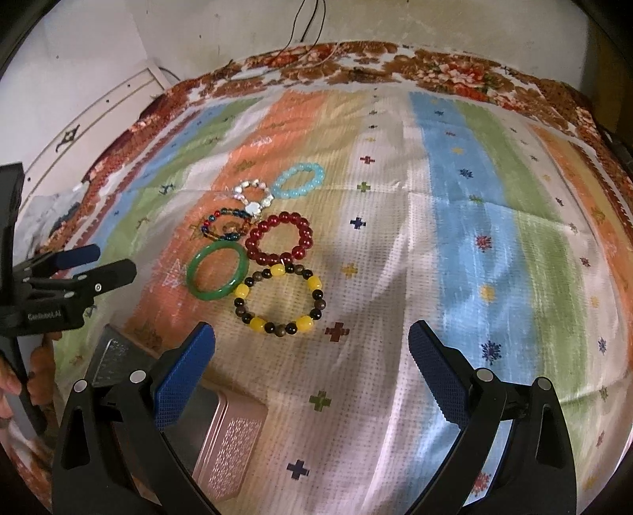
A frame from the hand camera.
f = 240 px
Operator: Distance of the spot at pixel x=279, y=434 from the lens?
Robot: 144mm
Operator: Seen from the camera, which is farther off, the spot at pixel x=184, y=199 or the spot at pixel x=332, y=296?
Robot: the spot at pixel x=184, y=199
Operator: Give the depth of the spot at pixel x=167, y=124 relative to the camera.
Robot: 597mm
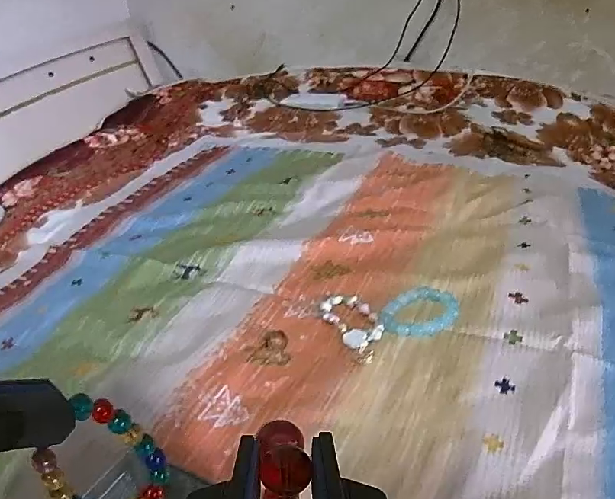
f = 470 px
Operator: Distance of the spot at pixel x=86, y=383 from the lens?
Robot: 351mm
Operator: Seen from the camera, which is farther off, the spot at pixel x=359, y=321 or the spot at pixel x=169, y=455?
Robot: the spot at pixel x=359, y=321
Operator: Give the depth of the spot at pixel x=501, y=451 relative to the camera.
Robot: 268mm
